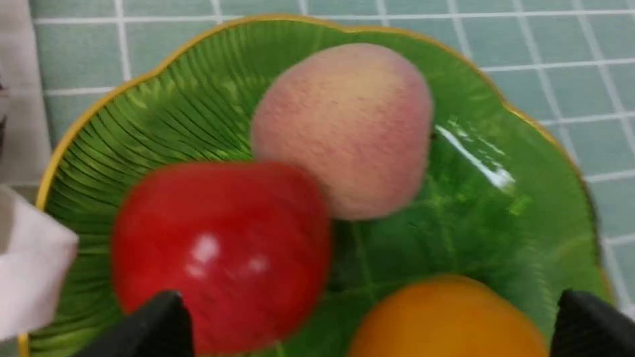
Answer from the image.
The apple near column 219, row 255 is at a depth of 0.194 meters.
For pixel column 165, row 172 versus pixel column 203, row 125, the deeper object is pixel column 203, row 125.
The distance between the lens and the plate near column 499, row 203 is 0.303 meters.
